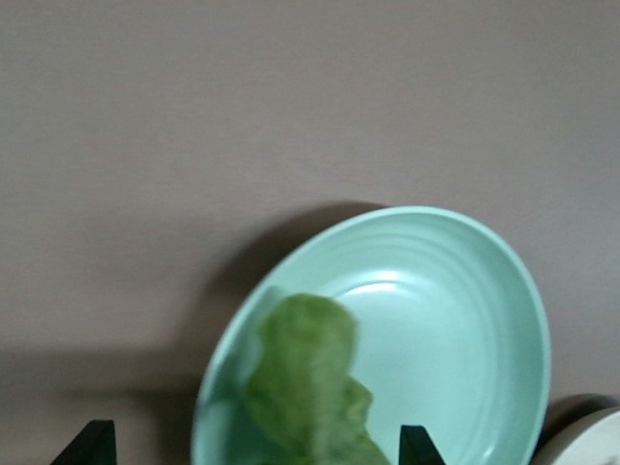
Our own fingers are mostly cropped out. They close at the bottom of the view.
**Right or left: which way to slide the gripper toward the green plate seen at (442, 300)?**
right

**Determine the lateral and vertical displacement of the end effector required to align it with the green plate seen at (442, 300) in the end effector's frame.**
right by 3.5 in, up by 1.4 in

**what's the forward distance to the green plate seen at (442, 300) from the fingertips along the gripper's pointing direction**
3.5 in

